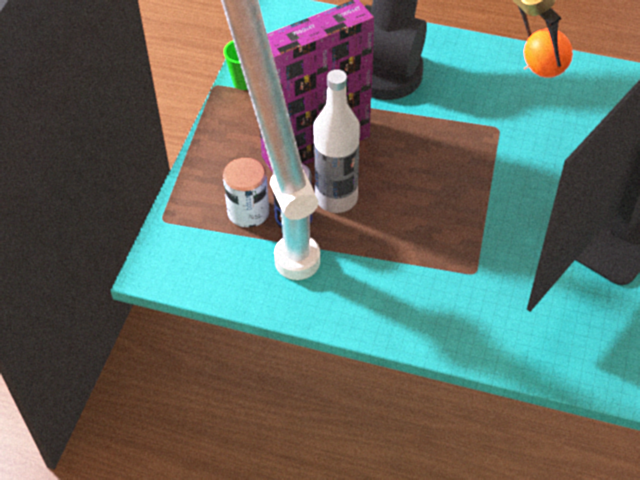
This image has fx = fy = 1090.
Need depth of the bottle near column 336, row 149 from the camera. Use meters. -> 1.80
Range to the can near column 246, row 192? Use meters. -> 1.84
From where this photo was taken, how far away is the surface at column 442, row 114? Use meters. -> 2.08
